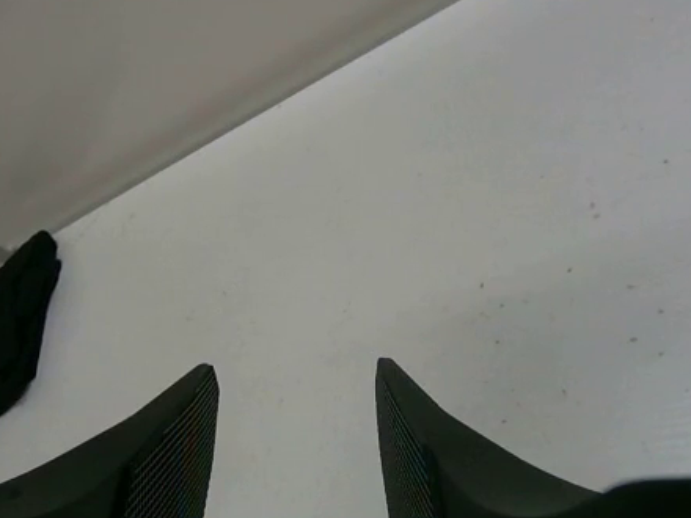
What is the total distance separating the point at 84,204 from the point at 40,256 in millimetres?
92

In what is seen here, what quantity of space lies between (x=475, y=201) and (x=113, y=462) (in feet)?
1.186

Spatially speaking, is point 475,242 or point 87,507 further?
point 475,242

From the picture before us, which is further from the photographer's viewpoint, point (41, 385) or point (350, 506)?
point (41, 385)

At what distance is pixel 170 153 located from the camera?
0.699 m

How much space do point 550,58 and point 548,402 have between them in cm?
24.4

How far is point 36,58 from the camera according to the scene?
590 mm

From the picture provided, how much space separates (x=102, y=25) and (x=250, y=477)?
0.421 meters

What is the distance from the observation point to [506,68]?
460mm

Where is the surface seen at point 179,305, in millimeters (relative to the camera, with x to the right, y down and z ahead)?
(-151, 42, 556)

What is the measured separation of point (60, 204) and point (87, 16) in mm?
308

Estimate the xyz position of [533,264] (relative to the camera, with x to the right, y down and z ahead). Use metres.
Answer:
(0.111, 0.004, 0.373)

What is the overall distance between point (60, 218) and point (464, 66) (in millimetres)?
581

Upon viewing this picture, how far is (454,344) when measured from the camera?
377mm

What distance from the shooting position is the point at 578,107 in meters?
0.408

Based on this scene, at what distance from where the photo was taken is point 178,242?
60.6 centimetres

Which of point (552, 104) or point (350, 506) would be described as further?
point (552, 104)

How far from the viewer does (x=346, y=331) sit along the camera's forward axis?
430 millimetres

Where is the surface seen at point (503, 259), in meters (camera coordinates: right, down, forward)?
(0.097, 0.001, 0.385)

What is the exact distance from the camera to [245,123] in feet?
2.073

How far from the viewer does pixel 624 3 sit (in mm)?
426

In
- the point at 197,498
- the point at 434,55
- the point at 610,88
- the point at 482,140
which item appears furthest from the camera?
the point at 434,55

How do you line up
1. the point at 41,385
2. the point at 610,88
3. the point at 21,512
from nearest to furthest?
the point at 21,512, the point at 610,88, the point at 41,385
